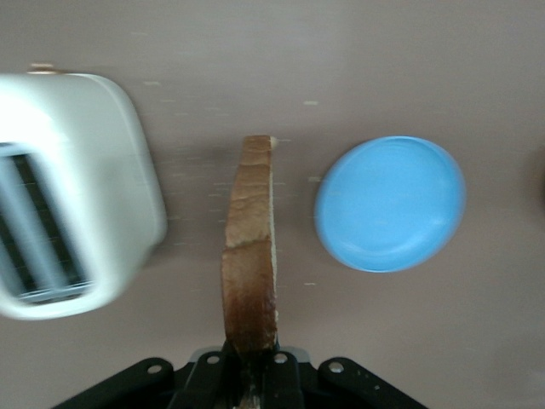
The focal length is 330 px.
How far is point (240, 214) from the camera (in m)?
0.136
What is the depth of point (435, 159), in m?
0.440
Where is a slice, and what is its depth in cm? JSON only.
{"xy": [252, 243], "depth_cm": 12.4}
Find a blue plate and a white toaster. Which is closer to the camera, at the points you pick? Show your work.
Blue plate: at (389, 204), depth: about 46.8 cm
White toaster: at (73, 192), depth: about 27.6 cm
Comparison: 27.6 < 46.8
Closer to the camera: white toaster
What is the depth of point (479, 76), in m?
0.421
